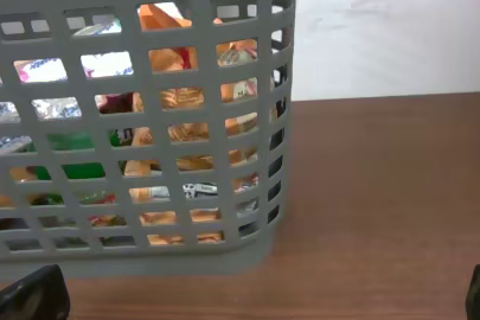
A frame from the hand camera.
How far forward must the end effector still travel before its fingertips draw level with the basket at 33,187 (cm)? Number only. 14.9
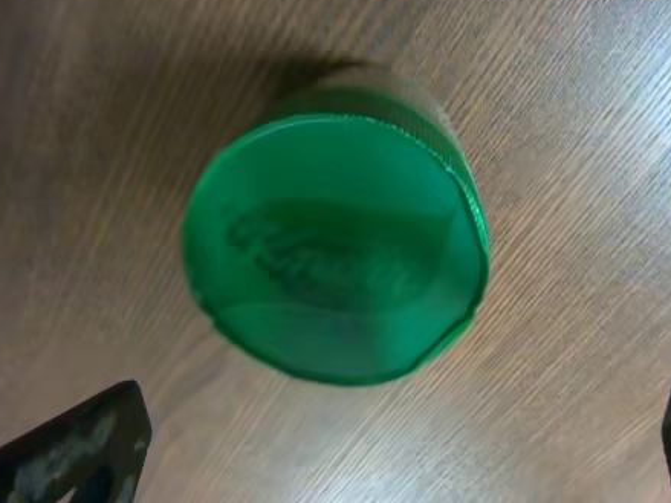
How far forward must the end effector still travel before its fingertips draw level with the green lid at 335,230 (cm)? Number only. 2.2
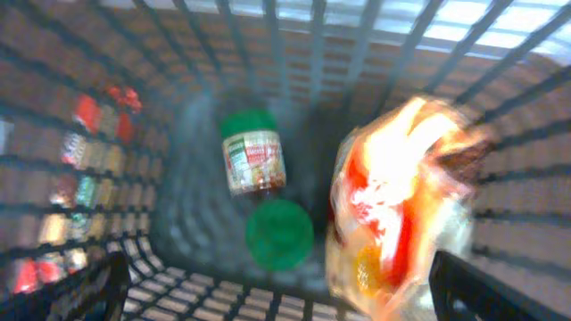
How far forward must the end effector still travel before its fingertips draw level with the green lid at 278,227 (cm)? Number only. 15.7
